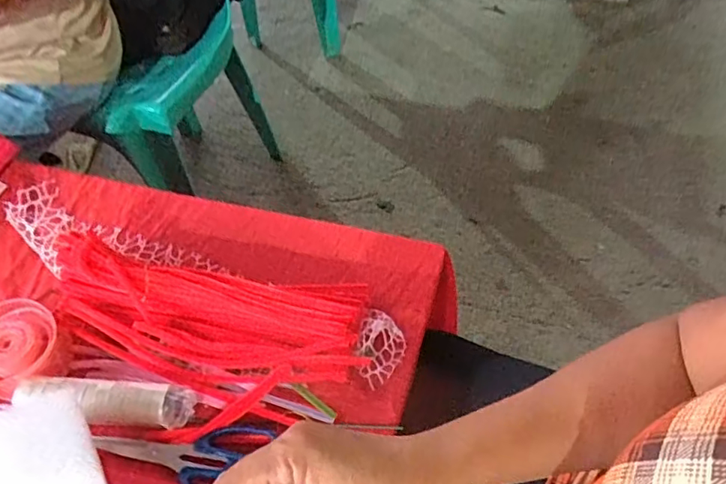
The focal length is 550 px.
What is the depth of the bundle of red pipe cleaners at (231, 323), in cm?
51.9
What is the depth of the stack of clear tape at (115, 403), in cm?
49.5
